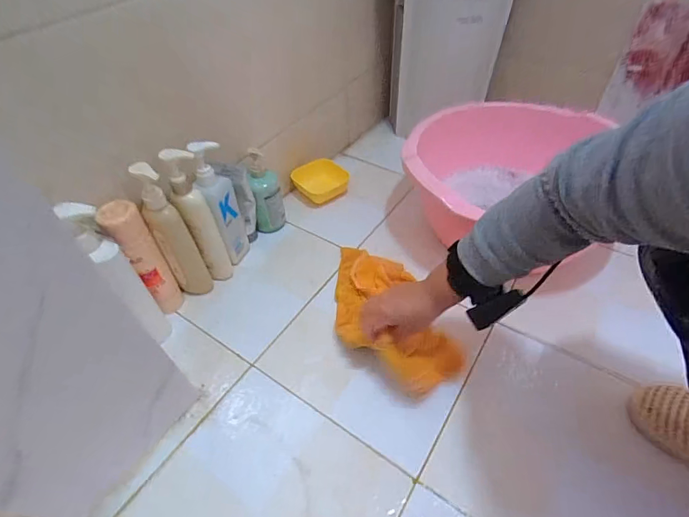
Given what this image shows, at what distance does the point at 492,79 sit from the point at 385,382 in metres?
1.04

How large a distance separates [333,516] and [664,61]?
3.823 feet

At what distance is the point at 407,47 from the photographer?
1031 mm

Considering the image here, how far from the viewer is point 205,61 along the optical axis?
91.7cm

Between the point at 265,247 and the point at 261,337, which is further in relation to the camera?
the point at 265,247

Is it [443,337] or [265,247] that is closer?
[443,337]

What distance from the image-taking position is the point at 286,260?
77.1 centimetres

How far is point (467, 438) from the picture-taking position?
1.770 feet

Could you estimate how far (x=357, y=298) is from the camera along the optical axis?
2.221ft

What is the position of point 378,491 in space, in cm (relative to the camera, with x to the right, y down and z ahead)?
(4.4, 30.1, 49.7)

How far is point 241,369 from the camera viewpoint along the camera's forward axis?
0.62 metres

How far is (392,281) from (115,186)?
0.47 m

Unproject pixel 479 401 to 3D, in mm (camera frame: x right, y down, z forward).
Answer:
(202, 213, 575)

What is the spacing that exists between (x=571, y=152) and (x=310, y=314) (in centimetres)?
46.1

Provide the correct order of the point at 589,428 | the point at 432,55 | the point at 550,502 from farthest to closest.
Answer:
1. the point at 432,55
2. the point at 589,428
3. the point at 550,502

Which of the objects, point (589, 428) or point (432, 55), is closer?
point (589, 428)

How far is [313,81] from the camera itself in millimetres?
1015

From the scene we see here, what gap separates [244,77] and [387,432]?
0.91 m

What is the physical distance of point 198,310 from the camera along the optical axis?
0.70 m

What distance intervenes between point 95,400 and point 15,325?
0.14 meters

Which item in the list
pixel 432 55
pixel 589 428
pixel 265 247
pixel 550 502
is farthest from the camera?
pixel 432 55

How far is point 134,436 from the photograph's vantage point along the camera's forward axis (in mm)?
531

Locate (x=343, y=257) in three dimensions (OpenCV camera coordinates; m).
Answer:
(-0.002, -0.003, 0.759)
